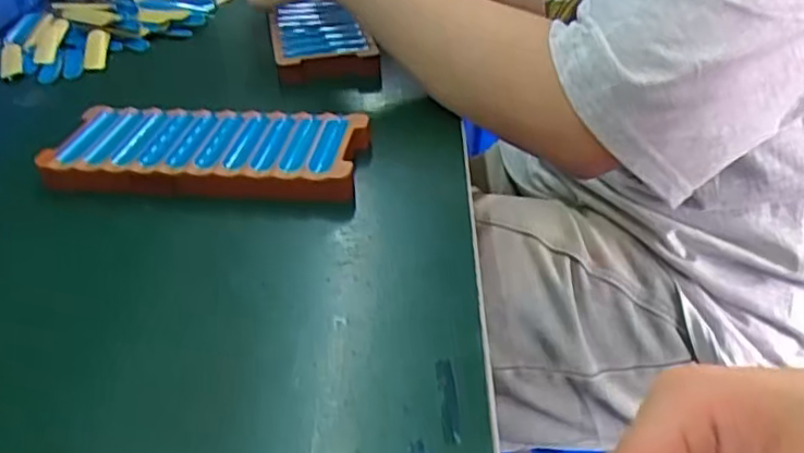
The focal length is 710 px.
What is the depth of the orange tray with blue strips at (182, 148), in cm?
40.7
